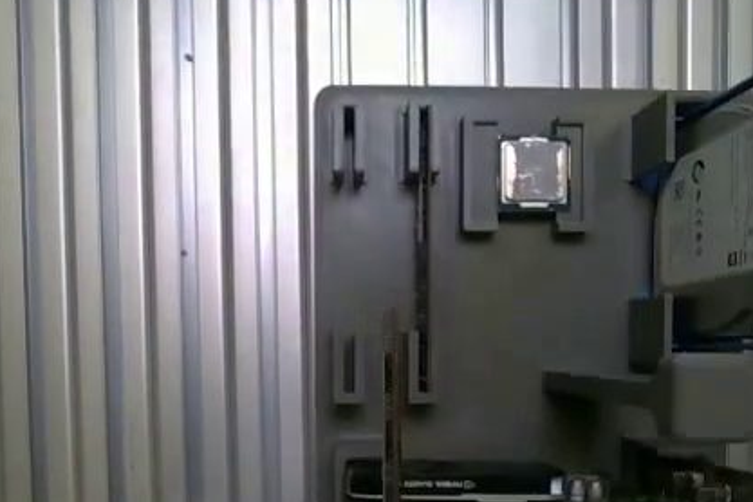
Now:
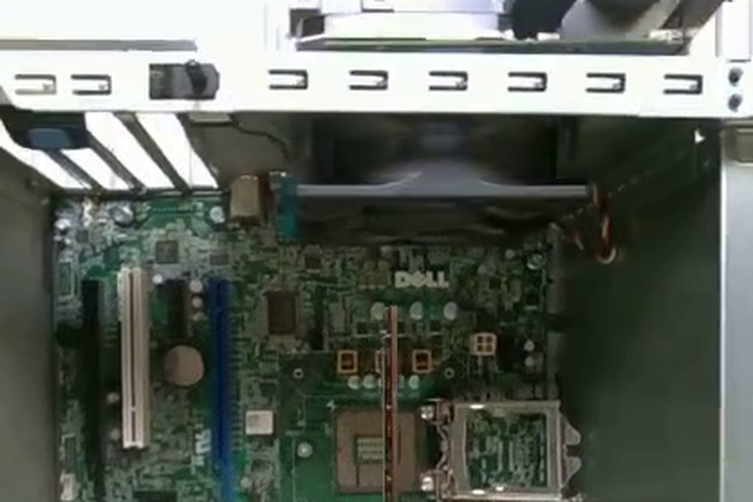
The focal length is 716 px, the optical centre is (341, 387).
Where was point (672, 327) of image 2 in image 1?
out of view
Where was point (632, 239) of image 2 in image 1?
out of view
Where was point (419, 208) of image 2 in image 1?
out of view
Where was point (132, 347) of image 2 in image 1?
out of view
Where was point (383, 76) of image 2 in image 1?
out of view
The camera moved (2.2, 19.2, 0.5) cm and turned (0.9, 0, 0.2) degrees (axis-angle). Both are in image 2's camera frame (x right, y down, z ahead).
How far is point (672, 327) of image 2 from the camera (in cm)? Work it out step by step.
Match in image 1: out of view, so can't triangulate
Estimated depth ≈ 24.7 cm
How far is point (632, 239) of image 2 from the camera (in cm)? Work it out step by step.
Match in image 1: out of view, so can't triangulate
Estimated depth ≈ 27.7 cm
